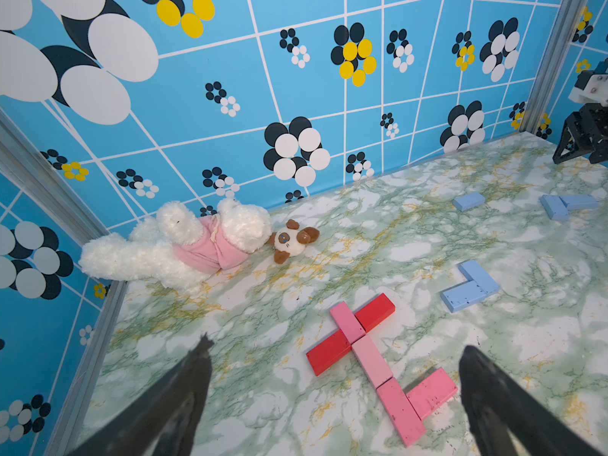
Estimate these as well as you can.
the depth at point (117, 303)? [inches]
Approx. 20.9 in.
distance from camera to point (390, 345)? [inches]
Approx. 14.9 in.
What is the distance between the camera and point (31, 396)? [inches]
Approx. 17.1 in.
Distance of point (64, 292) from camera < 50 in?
Yes.
